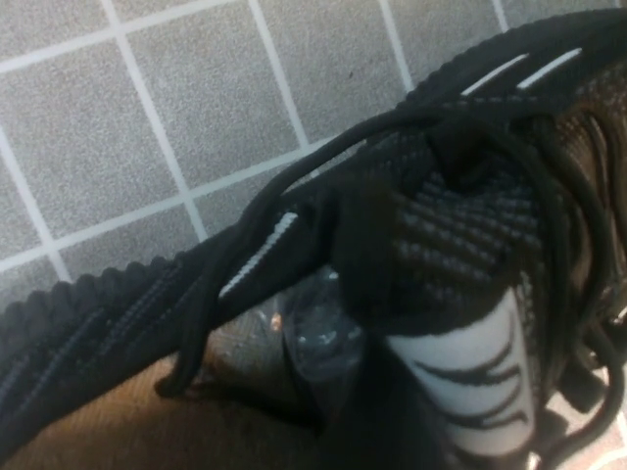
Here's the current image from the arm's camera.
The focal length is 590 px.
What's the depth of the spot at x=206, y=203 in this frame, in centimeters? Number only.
17.2
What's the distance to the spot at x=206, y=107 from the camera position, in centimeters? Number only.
17.0
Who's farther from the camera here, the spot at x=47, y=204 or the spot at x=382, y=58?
spot at x=382, y=58
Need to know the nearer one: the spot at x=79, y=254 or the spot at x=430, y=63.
spot at x=79, y=254
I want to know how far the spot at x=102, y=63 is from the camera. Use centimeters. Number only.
16.2
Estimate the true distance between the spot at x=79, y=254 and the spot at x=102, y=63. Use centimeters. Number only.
5.2
